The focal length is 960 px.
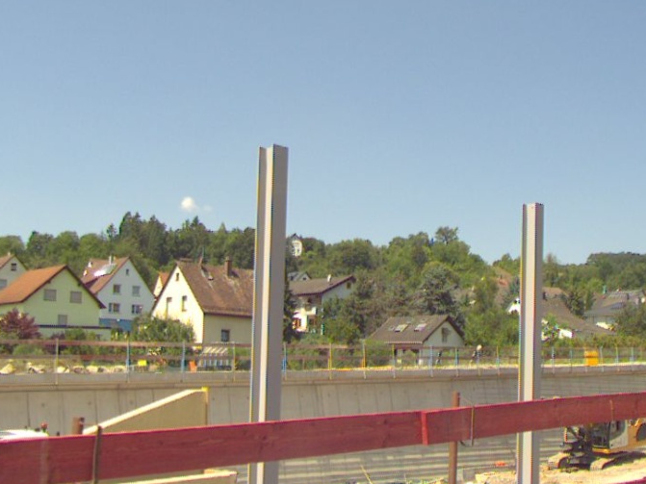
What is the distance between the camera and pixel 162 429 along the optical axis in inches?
558

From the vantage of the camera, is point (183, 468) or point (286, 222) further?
point (183, 468)

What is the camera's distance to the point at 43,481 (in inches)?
499

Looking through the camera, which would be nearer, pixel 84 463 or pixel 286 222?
pixel 286 222

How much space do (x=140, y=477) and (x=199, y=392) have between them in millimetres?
1643

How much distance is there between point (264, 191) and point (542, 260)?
5.06 meters

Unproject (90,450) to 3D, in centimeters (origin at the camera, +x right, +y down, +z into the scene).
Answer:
(-331, 285, 1325)

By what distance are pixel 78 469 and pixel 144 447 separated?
45.7 inches

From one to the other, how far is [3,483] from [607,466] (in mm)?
36343

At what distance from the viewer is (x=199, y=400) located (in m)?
14.7

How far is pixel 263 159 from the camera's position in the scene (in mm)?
9863

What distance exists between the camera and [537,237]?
1324cm

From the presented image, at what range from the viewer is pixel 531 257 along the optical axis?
43.9 ft

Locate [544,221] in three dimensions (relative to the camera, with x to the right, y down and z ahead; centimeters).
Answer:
(302, -24, 1330)

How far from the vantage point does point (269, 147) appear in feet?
32.5

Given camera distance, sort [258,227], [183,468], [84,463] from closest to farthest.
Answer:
1. [258,227]
2. [84,463]
3. [183,468]

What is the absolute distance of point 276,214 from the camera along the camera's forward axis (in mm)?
9636

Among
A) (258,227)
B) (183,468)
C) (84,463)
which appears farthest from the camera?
(183,468)

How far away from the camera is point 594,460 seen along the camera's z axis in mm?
48662

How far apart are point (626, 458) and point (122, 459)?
39.7 meters

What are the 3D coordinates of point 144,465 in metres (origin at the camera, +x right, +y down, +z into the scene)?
(-2.65, 3.20, 13.89)

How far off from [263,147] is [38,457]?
568 centimetres
